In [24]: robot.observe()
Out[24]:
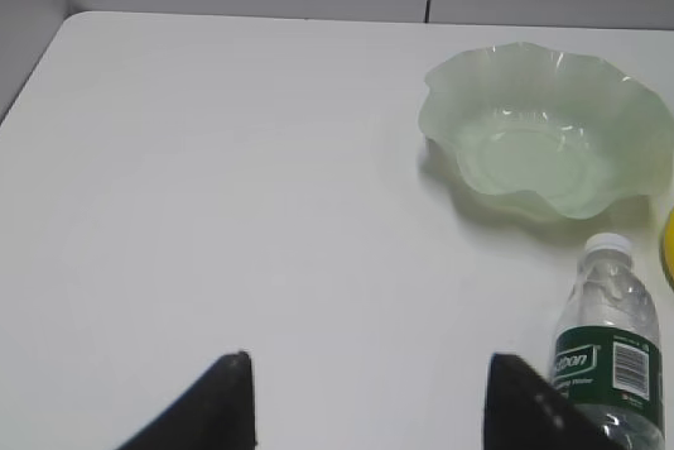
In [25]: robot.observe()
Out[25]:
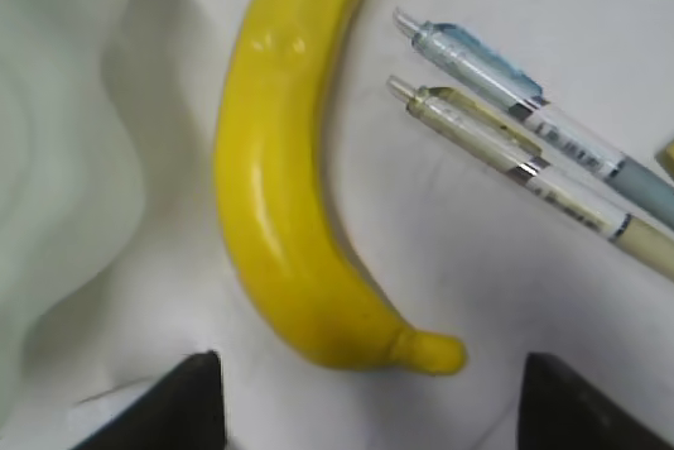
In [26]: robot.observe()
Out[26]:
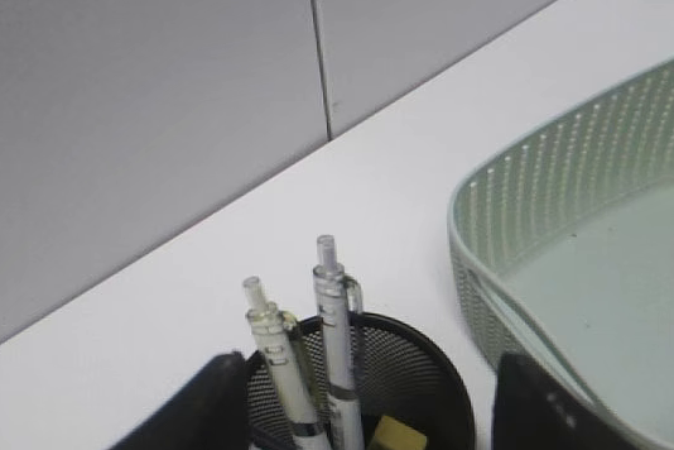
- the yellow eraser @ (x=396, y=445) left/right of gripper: Right.
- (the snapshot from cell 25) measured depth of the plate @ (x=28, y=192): 228 millimeters.
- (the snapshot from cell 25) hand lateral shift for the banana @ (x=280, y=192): Left by 27 millimeters.
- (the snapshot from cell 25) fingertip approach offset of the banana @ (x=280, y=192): 87 millimeters.
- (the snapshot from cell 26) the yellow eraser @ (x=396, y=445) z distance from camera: 223 millimeters.
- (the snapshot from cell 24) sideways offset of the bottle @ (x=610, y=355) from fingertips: Right by 133 millimeters.
